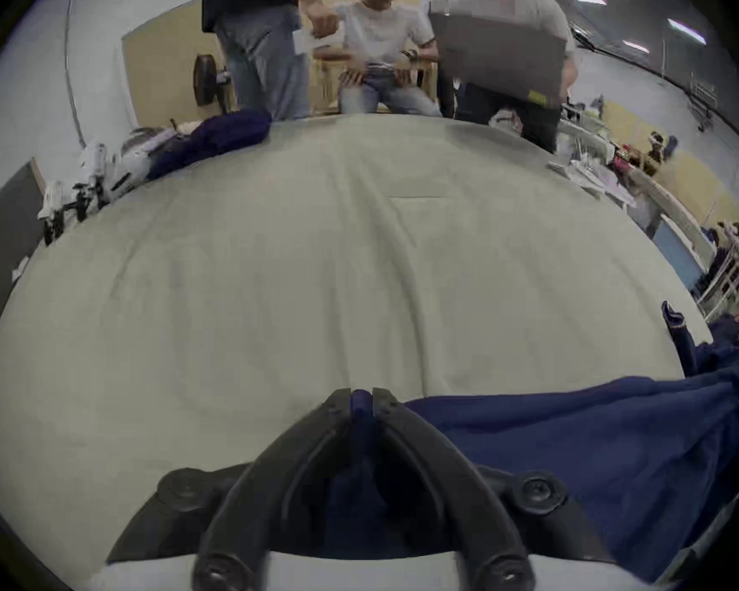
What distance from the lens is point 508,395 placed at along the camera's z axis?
0.11 meters

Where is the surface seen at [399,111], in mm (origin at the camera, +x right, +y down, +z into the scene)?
(137, -787, 833)

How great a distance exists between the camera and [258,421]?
0.10 meters

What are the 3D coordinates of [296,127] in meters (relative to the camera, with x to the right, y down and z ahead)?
(-0.181, -0.420, 0.489)

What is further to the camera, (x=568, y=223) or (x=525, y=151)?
(x=525, y=151)

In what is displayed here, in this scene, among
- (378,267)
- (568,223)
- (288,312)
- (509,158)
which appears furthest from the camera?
(509,158)

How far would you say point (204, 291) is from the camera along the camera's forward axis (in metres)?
0.16

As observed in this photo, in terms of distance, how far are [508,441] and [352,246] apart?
16.8cm

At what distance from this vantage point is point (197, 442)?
9.3 centimetres

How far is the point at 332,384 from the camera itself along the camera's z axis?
0.12 m

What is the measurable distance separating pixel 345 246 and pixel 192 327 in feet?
0.43

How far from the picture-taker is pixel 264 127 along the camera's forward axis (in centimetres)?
40.2

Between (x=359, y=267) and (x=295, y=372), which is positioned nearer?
(x=295, y=372)

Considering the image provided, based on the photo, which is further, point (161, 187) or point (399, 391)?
point (161, 187)

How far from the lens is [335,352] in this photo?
132 mm

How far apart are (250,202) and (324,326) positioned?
19.0 centimetres

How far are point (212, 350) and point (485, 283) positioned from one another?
0.19m

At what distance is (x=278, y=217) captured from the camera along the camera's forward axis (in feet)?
0.71

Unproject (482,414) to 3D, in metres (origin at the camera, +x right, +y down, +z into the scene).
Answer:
(0.055, 0.058, 0.101)

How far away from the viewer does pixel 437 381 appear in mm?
122

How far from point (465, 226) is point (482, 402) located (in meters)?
0.16

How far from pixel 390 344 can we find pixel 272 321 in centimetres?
7.4

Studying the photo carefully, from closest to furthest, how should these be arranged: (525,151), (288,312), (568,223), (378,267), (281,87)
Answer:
1. (288,312)
2. (378,267)
3. (568,223)
4. (525,151)
5. (281,87)
